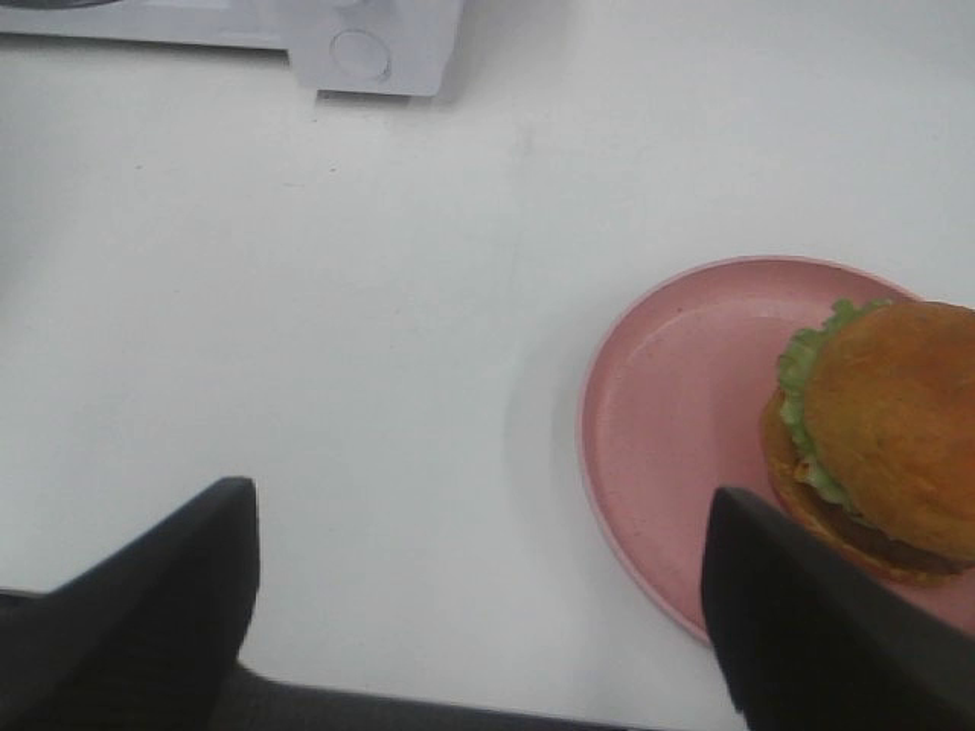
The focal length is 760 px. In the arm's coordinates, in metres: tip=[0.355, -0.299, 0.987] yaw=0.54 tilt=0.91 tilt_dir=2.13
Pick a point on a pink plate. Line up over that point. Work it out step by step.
Pink plate: at (671, 413)
Spot straight below the gripper: (490, 703)
Gap right in the image: about 0.092 m
Gap up in the image: about 0.128 m
Image right, in the arm's axes = (cos(yaw), sin(yaw)) = (cos(0.54), sin(0.54)) = (0.858, 0.514)
Image up, in the arm's axes = (-sin(yaw), cos(yaw)) = (-0.514, 0.858)
Move = gap right * image right + gap up * image up = 0.092 * (0.858, 0.514) + 0.128 * (-0.514, 0.858) = (0.013, 0.157) m
New position = tip + move = (0.355, -0.299) + (0.013, 0.157) = (0.368, -0.142) m
Length of the move = sqrt(0.013^2 + 0.157^2) = 0.158 m
Lined up to begin with (within 0.02 m)? 0.158 >= 0.02, so no
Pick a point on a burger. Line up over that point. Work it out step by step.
Burger: at (893, 427)
Spot straight below the gripper: (490, 703)
Gap right in the image: about 0.157 m
Gap up in the image: about 0.087 m
Image right, in the arm's axes = (cos(yaw), sin(yaw)) = (cos(0.54), sin(0.54)) = (0.858, 0.514)
Image up, in the arm's axes = (-sin(yaw), cos(yaw)) = (-0.514, 0.858)
Move = gap right * image right + gap up * image up = 0.157 * (0.858, 0.514) + 0.087 * (-0.514, 0.858) = (0.090, 0.155) m
New position = tip + move = (0.355, -0.299) + (0.090, 0.155) = (0.445, -0.144) m
Length of the move = sqrt(0.090^2 + 0.155^2) = 0.179 m
Lined up to begin with (within 0.02 m)? 0.179 >= 0.02, so no
